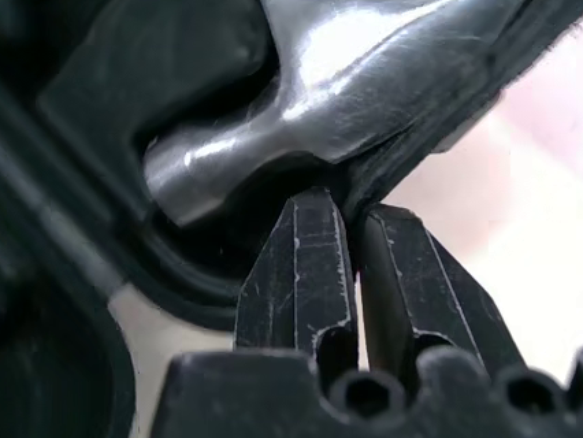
* **nearer item, the spot at [346, 342] vs the spot at [147, 123]:** the spot at [346, 342]
* **the spot at [63, 422] z distance from camera:** 12.1 cm
* **the spot at [351, 152] vs the spot at [251, 315] closest:** the spot at [251, 315]
* **more remote of the spot at [508, 256] and the spot at [40, 237]:** the spot at [508, 256]
